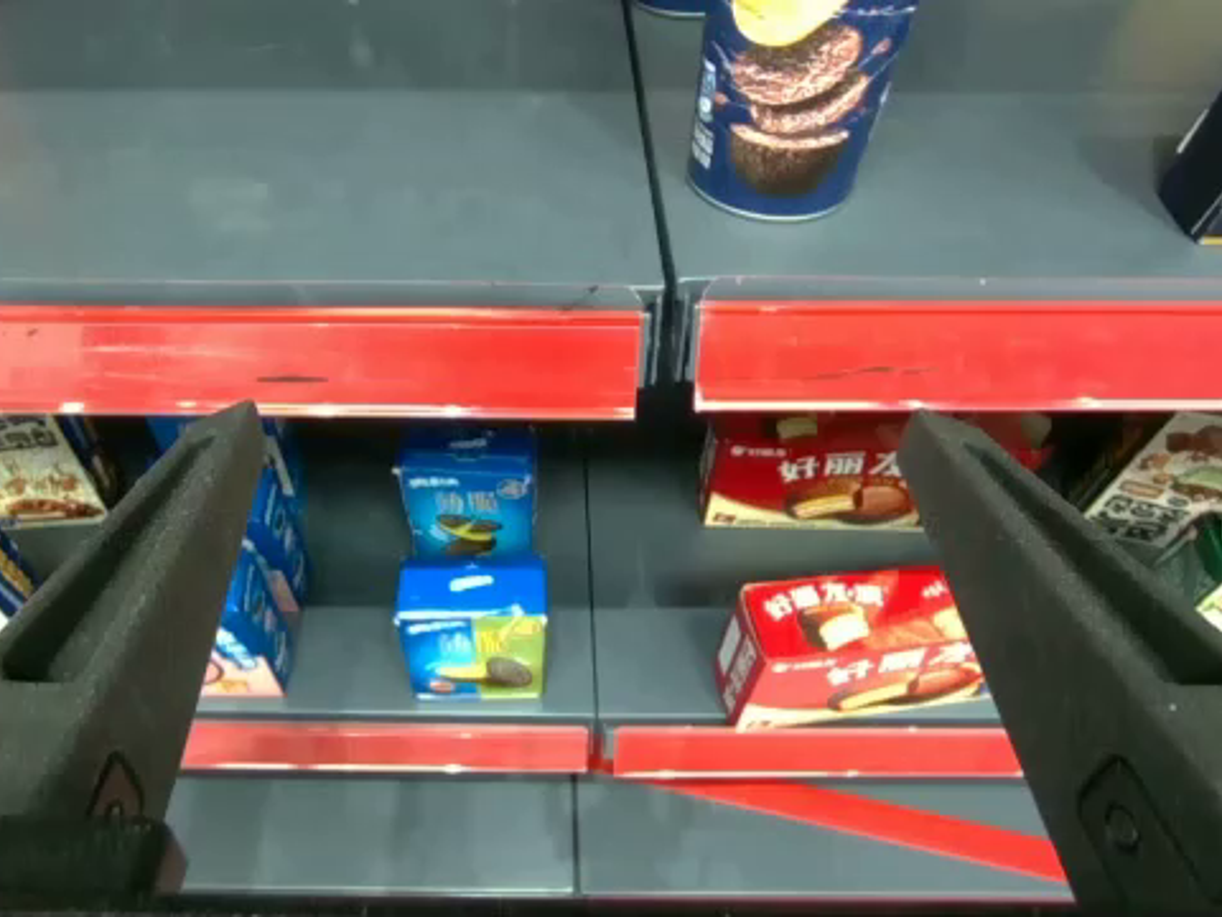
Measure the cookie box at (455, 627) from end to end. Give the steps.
Actual span ~ 9.6 cm
Endpoints: (398, 627), (546, 627)
Span in the image = 546 - 398 = 148 px
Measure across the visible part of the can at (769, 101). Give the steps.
Actual span ~ 6.5 cm
Endpoints: (699, 93), (876, 114)
Span in the image = sqrt((876 - 699)**2 + (114 - 93)**2) = 178 px
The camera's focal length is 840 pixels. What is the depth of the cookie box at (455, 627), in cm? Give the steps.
Depth = focal length * actual span / span in the image = 840 * 9.6 / 148 = 54.5 cm
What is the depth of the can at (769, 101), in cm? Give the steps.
Depth = focal length * actual span / span in the image = 840 * 6.5 / 178 = 30.7 cm
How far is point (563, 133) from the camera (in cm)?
38.1
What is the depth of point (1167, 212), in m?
0.332
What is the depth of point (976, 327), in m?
0.314
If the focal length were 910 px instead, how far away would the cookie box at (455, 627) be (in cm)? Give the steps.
Depth = focal length * actual span / span in the image = 910 * 9.6 / 148 = 59.0 cm
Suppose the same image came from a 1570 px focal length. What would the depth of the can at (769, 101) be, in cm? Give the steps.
Depth = focal length * actual span / span in the image = 1570 * 6.5 / 178 = 57.3 cm
